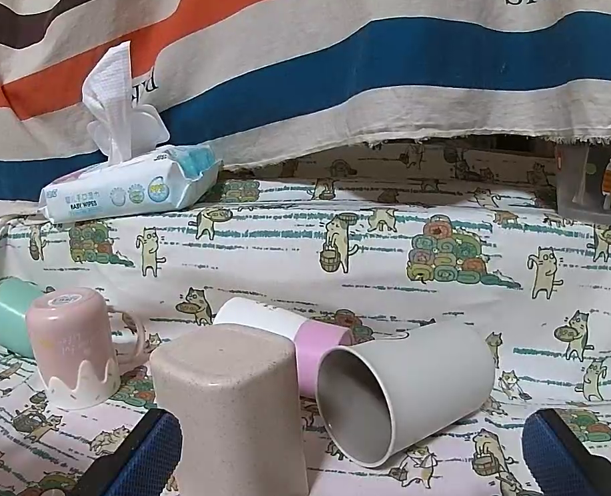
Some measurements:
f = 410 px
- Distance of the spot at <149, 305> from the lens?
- about 42.4cm
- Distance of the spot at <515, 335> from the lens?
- about 36.1cm
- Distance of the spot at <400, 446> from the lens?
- about 22.0cm
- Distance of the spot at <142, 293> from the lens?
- about 42.0cm
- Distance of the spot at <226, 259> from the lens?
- about 39.4cm
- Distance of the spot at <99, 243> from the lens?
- about 43.8cm
